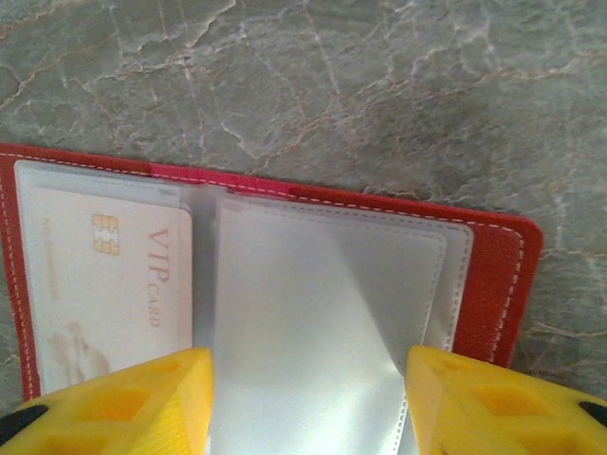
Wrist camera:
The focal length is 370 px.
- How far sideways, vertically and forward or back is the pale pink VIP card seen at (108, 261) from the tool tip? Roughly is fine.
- Left 6cm; up 1cm; forward 3cm.
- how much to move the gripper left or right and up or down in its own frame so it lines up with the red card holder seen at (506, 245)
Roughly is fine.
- Right 5cm; up 3cm.
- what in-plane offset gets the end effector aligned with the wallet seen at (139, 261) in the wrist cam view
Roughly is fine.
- Left 5cm; up 1cm.
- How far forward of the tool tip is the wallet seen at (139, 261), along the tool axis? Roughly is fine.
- Approx. 3cm.
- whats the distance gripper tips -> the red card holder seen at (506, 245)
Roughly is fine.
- Approx. 6cm.
